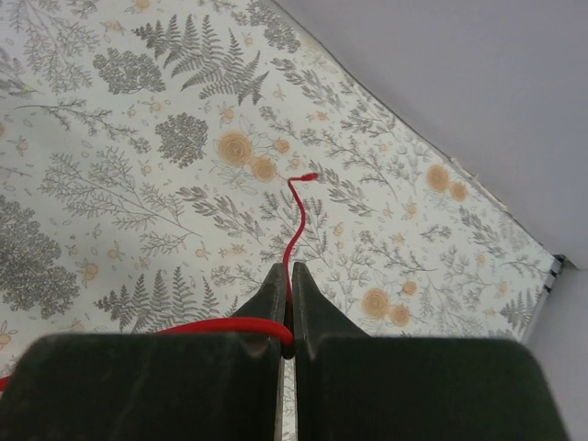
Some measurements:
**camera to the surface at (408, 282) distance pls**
49 centimetres

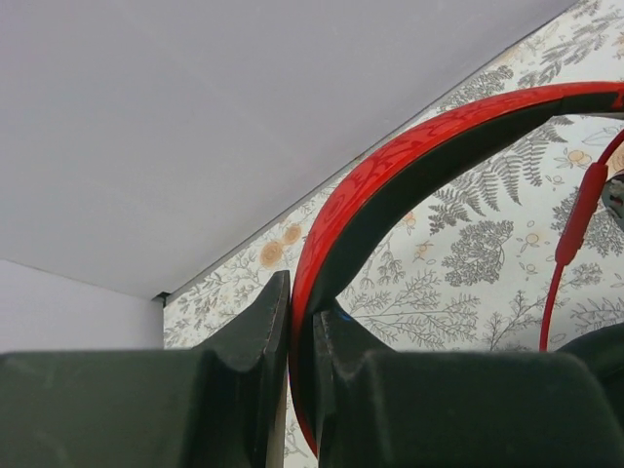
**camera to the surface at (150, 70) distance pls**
38 centimetres

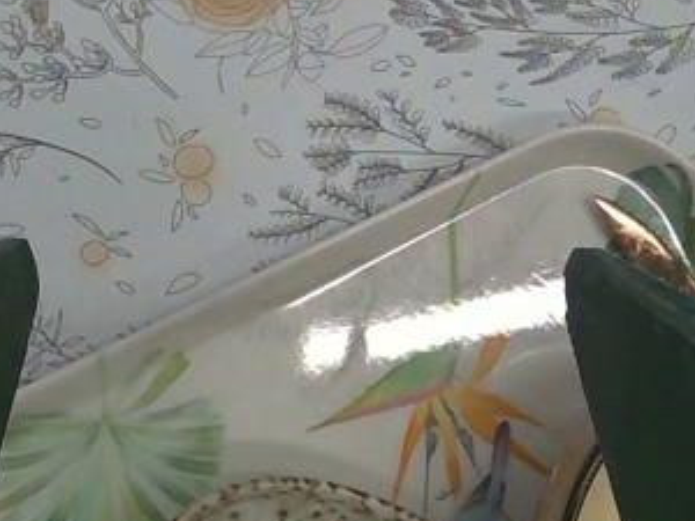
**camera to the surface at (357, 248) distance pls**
29 centimetres

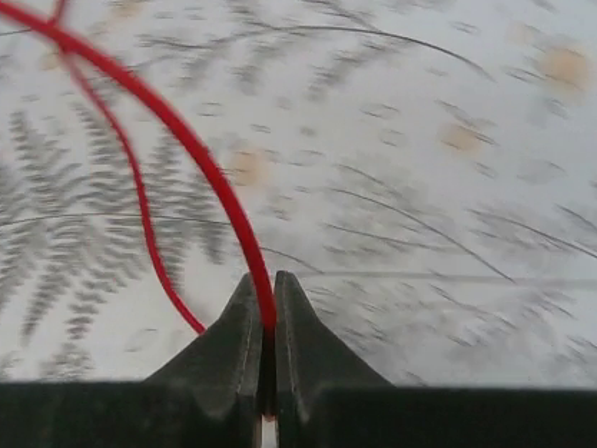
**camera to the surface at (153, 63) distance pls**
23 centimetres

